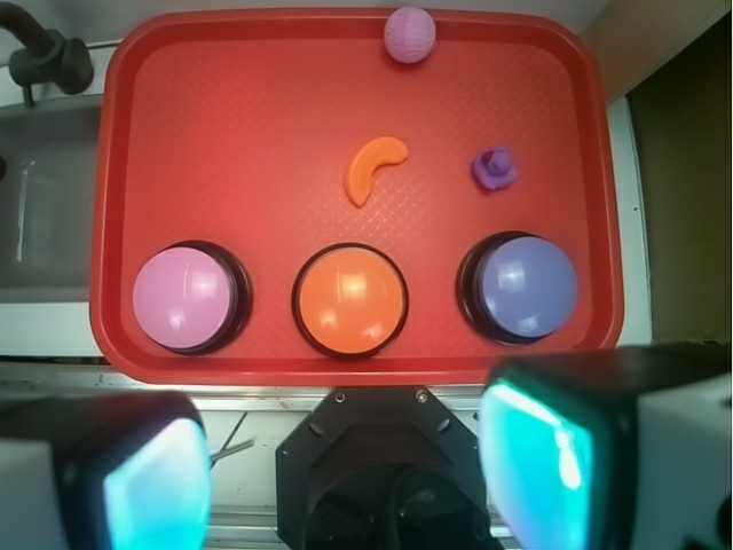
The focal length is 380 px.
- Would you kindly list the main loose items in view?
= Three domed buttons, a ball, a curved piece and a small purple toy
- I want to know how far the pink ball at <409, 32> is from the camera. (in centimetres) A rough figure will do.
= 28
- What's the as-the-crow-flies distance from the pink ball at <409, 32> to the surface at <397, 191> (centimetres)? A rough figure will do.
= 12
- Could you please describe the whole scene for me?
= The view looks down on a red surface with raised edges, where several brightly coloured items are spread out. Parts of a gripper with glowing blue-green pads appear along the bottom. A dark tap and a grey basin can be seen at the left.
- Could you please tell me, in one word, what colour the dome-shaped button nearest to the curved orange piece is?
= Orange
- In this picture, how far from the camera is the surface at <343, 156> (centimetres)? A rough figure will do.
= 30
